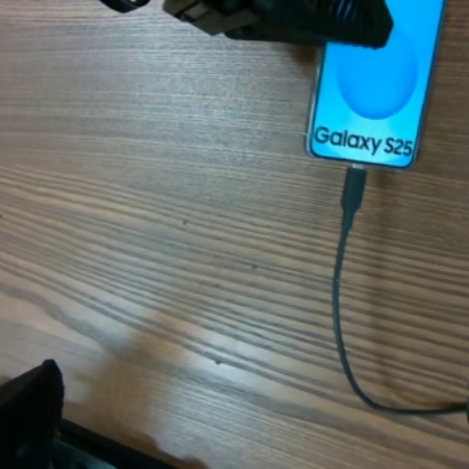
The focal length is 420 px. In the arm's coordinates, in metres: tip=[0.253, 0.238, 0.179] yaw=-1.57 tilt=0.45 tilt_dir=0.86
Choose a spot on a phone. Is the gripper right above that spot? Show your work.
Phone: pixel (373, 80)
Spot straight below the gripper: (370, 248)
Offset right in the picture ≈ 0.001 m
Offset up in the picture ≈ 0.099 m
Picture right, in the arm's axes = (cos(yaw), sin(yaw)) = (cos(-1.57), sin(-1.57)) = (0.001, -1.000)
Picture up, in the arm's axes = (-sin(yaw), cos(yaw)) = (1.000, 0.001)
Move = offset right × picture right + offset up × picture up = 0.001 × (0.001, -1.000) + 0.099 × (1.000, 0.001) = (0.099, -0.001) m
Target = tip + move = (0.253, 0.238) + (0.099, -0.001) = (0.352, 0.237) m
Distance to move = √(0.099² + (-0.001)²) = 0.099 m
Lined up (within 0.02 m)? 0.099 ≥ 0.02, so no
